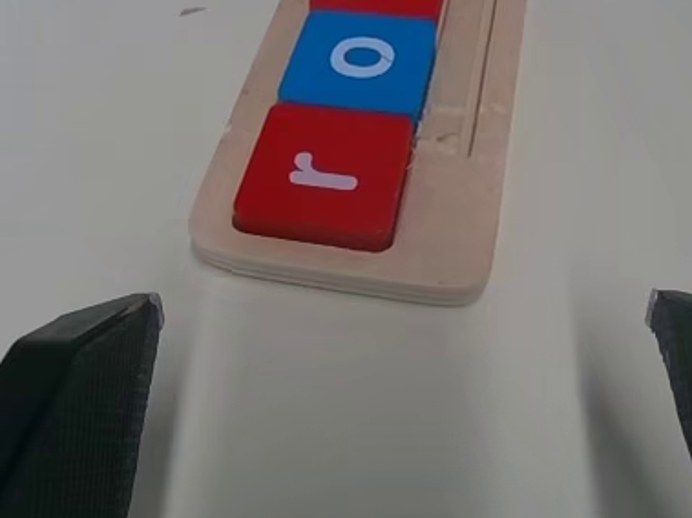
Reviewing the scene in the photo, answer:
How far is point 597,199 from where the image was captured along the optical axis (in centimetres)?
14.7

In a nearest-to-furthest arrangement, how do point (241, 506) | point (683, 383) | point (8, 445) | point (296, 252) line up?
point (8, 445)
point (683, 383)
point (241, 506)
point (296, 252)

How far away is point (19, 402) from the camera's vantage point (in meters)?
0.071

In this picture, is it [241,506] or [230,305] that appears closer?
[241,506]

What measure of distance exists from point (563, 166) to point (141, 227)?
89mm

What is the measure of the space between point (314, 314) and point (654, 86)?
3.77 inches

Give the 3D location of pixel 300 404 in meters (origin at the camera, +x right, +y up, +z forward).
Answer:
(-0.008, -0.025, 0.126)

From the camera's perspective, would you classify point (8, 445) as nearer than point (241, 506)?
Yes

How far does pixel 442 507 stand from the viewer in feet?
0.378

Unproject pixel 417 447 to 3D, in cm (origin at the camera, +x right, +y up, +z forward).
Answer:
(1.2, -3.2, 12.1)

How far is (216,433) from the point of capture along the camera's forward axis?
124mm

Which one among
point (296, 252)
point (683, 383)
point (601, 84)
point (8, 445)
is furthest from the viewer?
point (601, 84)

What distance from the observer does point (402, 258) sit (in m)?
0.136

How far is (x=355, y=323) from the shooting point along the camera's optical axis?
134 millimetres

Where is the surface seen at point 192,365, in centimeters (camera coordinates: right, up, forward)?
(-2.8, -1.9, 13.1)

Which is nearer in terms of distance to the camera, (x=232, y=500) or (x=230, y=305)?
(x=232, y=500)

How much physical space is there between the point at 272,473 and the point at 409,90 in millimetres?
83

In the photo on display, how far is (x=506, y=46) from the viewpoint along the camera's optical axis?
0.550 ft

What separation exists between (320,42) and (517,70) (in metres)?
0.045

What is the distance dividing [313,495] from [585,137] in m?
0.095

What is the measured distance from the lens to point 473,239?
137 millimetres

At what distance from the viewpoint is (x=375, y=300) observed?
0.137 metres

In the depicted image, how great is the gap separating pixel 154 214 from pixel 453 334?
67mm
